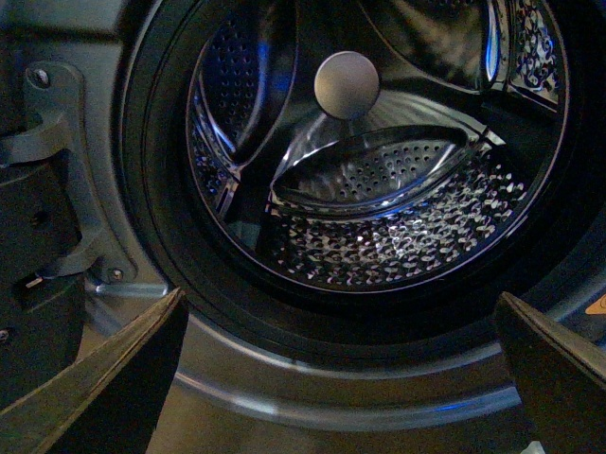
Q: How much space is there between your fingertips and the grey hinge bracket near x=57, y=142? In millimetres, please. Number only.
A: 210
